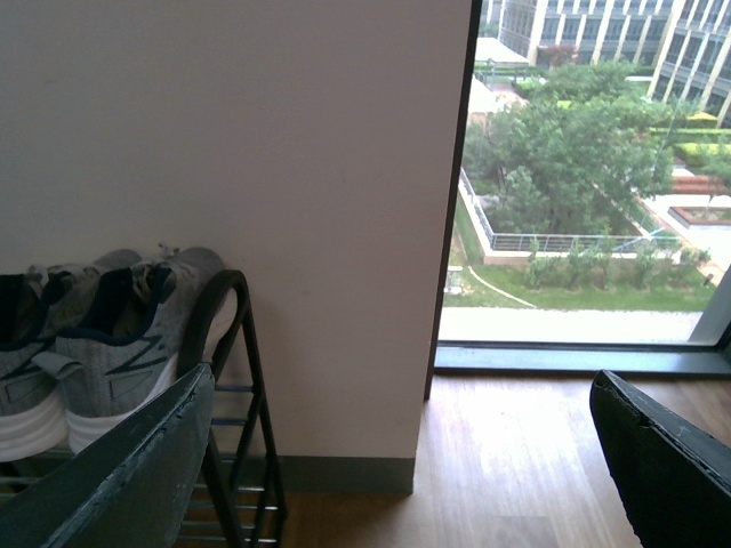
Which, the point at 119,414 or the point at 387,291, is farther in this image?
the point at 387,291

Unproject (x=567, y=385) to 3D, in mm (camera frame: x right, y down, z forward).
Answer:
(503, 265, 1132)

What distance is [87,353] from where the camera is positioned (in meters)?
0.336

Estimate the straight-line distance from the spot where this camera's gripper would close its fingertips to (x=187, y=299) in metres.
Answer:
0.360

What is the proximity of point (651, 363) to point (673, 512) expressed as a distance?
1329 millimetres

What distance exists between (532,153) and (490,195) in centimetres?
11.6

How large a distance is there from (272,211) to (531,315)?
0.851m

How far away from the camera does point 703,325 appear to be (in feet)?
3.848

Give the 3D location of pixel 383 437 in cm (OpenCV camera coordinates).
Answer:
(3.0, 27.1, 77.6)

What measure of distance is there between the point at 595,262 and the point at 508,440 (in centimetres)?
46.0

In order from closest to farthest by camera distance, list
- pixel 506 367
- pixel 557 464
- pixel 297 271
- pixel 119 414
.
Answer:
1. pixel 119 414
2. pixel 297 271
3. pixel 557 464
4. pixel 506 367

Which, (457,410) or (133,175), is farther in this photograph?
(457,410)

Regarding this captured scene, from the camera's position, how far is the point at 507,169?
91.9cm

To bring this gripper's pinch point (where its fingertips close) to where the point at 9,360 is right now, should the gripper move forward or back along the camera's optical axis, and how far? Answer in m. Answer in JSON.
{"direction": "forward", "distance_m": 0.259}

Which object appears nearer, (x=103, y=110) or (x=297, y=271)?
(x=103, y=110)

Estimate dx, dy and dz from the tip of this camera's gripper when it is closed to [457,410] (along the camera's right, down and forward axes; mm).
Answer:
(206, 283, 958)

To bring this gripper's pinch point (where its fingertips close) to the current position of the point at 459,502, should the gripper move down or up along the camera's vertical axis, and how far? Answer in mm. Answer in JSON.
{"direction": "down", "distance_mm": 403}

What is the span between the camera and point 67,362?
34.0 centimetres

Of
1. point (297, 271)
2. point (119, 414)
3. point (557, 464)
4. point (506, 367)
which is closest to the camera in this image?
point (119, 414)

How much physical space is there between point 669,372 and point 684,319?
146 millimetres

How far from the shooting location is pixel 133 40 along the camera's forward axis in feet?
1.432

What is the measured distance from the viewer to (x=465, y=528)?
81.9cm

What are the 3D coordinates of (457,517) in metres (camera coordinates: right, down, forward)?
(0.169, 0.440, 0.834)

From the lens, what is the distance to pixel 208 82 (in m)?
0.457

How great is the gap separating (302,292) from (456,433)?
588 millimetres

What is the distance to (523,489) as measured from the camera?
88.8cm

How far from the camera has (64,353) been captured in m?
0.341
